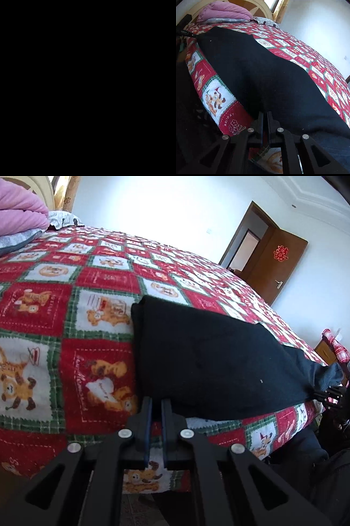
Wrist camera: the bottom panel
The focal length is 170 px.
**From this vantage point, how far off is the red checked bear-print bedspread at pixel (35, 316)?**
4.7 inches

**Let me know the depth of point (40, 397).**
3.6 inches

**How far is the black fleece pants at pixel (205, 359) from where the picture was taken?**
6.5 inches

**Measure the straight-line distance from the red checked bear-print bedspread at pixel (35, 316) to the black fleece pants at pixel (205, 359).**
7.2 inches

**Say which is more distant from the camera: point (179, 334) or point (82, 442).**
point (179, 334)

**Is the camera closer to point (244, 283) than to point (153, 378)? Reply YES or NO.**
NO

